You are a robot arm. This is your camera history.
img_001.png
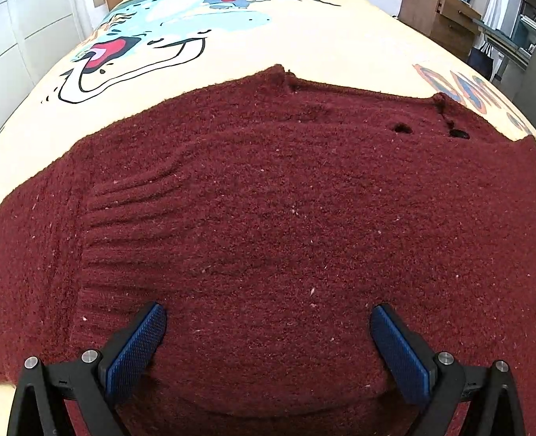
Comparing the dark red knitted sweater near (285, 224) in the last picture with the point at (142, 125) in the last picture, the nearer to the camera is the dark red knitted sweater near (285, 224) in the last picture.
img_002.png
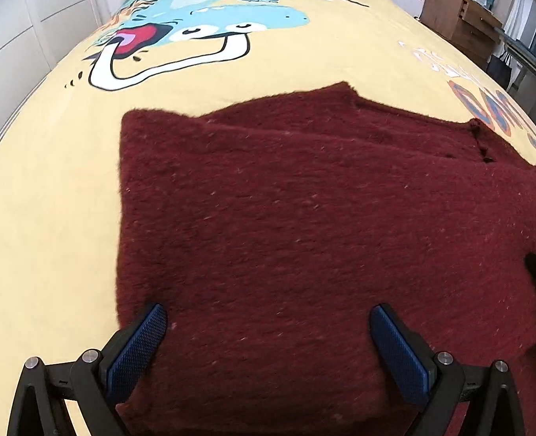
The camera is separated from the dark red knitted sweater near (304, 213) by 11.3 cm.
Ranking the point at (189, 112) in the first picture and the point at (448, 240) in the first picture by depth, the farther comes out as the point at (189, 112) in the first picture.
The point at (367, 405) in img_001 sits 7.6 cm from the camera.
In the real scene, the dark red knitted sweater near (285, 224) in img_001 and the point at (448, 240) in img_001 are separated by 9.1 cm, point to point.
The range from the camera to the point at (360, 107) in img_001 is 15.5 cm.
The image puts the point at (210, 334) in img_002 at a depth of 9.2 cm.
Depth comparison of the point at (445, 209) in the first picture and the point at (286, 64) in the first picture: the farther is the point at (286, 64) in the first picture.
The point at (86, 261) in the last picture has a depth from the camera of 10.3 cm.
